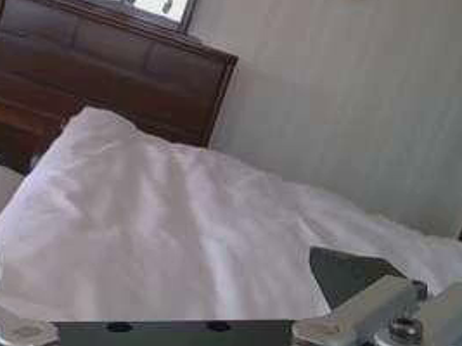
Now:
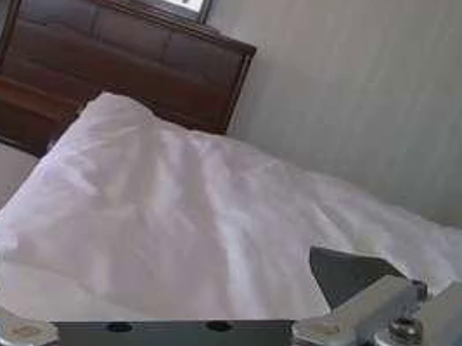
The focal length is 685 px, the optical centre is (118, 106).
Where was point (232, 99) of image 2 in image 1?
[214, 109]
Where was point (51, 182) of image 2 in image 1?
[35, 205]
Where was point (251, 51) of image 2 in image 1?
[233, 60]
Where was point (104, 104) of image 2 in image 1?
[87, 119]
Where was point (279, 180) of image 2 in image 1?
[263, 194]
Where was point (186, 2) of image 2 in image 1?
[166, 12]
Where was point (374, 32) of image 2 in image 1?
[354, 40]
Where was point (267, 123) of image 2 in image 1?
[249, 133]
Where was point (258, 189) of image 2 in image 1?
[243, 204]
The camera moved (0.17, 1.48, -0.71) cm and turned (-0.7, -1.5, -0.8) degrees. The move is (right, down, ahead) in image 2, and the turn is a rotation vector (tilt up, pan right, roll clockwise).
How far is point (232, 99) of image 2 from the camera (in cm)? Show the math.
Match in image 1: (214, 109)
Lens distortion: small
With the camera's turn undone = (214, 109) rotated by (0.7, 1.5, 0.8) degrees = (232, 102)
Parallax in y = 102 - 99 = 3 px, too small to triangulate
Depth by eye ~ 314.6 cm
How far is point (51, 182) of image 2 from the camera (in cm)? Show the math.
Match in image 1: (35, 205)
Lens distortion: small
With the camera's turn undone = (35, 205) rotated by (0.7, 1.5, 0.8) degrees = (52, 195)
Parallax in y = 195 - 182 = 13 px
Pixels from centre = 195 - 106 = 89 px
Depth = (focal length * move down - pixels from centre * move ahead) / parallax = (685 * 1.48 - 89 * (-0.71)) / 13 = (1013.8 - (-63.19)) / 13 = 1076.99 / 13 = 82.8 cm
